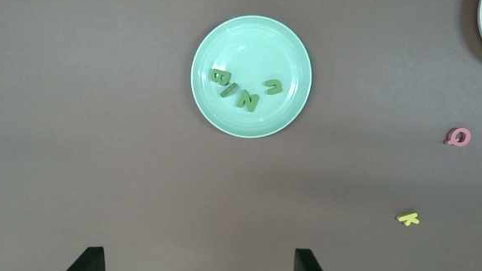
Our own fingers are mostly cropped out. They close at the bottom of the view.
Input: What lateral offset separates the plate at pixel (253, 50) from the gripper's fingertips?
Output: In the left-right direction, the plate at pixel (253, 50) is displaced from the claw by 2.6 inches to the right.
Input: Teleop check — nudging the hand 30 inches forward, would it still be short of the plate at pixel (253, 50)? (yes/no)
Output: no
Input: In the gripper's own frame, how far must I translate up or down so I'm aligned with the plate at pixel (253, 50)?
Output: In the gripper's own frame, the vertical correction needed to align with the plate at pixel (253, 50) is 7.4 inches up.
